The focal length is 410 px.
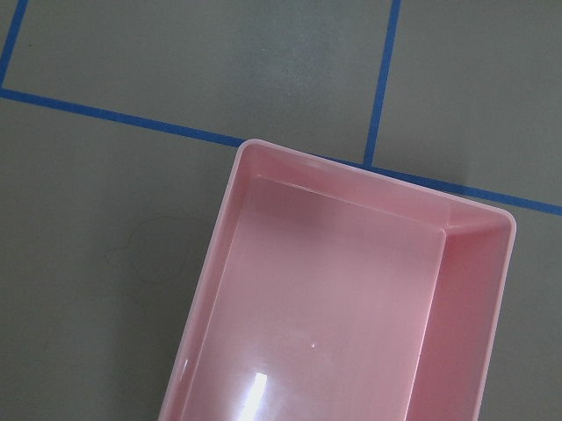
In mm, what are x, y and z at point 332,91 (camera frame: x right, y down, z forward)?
(56, -131, 453)

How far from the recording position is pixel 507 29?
0.476 metres

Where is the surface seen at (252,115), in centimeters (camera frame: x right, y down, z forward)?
(-3.2, -10.3, 44.4)

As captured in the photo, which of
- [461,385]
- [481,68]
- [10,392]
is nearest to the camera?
[461,385]

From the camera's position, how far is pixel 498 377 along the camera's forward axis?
43.4 cm

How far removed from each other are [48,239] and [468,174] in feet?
1.494

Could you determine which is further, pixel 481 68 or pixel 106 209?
pixel 481 68

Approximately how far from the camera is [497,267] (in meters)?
0.351

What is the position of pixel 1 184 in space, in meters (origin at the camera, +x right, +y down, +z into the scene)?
(-0.290, -0.025, 0.418)

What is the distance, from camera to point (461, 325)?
37.7cm

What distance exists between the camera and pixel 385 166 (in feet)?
1.472

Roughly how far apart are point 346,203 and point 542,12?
335 mm

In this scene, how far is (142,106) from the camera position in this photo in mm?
436

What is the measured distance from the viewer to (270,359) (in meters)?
0.417

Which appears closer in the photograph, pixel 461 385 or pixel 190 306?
pixel 461 385

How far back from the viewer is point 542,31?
479mm

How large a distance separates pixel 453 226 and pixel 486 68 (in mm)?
195

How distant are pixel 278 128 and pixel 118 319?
0.260 metres

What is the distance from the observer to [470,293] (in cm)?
37.8

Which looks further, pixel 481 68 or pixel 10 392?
pixel 481 68

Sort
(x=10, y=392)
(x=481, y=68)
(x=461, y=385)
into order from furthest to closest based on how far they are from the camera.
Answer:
(x=481, y=68) → (x=10, y=392) → (x=461, y=385)

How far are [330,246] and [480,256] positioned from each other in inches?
5.68

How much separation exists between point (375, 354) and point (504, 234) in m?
0.177
